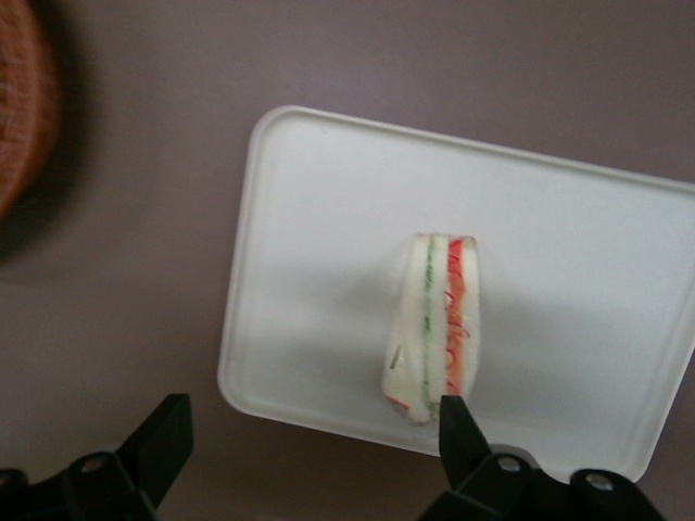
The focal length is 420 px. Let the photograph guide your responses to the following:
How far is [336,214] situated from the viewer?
1.128 feet

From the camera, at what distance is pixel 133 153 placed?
0.347 m

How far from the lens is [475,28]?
0.311m

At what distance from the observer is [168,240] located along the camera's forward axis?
36.1cm

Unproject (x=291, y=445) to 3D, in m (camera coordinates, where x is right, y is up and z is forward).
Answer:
(-0.055, -0.167, 0.390)

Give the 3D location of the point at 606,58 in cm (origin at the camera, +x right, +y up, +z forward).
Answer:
(18.8, 15.3, 30.7)

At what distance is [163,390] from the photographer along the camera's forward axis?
390 mm

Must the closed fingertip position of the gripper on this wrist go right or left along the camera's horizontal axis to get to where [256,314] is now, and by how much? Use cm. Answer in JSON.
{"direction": "left", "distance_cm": 6.9}

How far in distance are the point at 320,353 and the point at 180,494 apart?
208 millimetres

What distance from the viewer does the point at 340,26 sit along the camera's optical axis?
0.318 meters

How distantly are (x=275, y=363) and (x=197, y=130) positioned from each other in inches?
8.15

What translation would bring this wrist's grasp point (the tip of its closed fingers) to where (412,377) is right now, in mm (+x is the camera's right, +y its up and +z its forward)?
(57, -29, 146)

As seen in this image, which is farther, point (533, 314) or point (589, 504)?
point (533, 314)

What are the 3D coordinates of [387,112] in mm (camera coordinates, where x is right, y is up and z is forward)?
(29, 120, 327)

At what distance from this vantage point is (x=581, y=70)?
1.017 feet

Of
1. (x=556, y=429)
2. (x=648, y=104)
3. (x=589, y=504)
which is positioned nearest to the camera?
(x=589, y=504)

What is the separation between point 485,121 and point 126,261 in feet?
1.056

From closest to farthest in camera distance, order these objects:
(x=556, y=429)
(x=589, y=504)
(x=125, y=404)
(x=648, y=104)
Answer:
1. (x=589, y=504)
2. (x=648, y=104)
3. (x=556, y=429)
4. (x=125, y=404)

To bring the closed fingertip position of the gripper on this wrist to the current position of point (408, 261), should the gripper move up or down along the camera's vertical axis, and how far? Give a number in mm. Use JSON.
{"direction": "up", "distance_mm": 57}

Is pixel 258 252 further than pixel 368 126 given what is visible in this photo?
Yes

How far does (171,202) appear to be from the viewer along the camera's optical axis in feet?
1.161

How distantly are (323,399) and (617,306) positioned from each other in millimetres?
259

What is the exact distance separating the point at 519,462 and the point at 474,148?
0.880ft

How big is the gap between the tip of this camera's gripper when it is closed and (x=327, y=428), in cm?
23.7

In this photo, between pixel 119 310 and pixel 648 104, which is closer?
pixel 648 104

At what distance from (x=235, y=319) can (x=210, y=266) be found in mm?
51

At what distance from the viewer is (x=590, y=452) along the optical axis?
366 millimetres
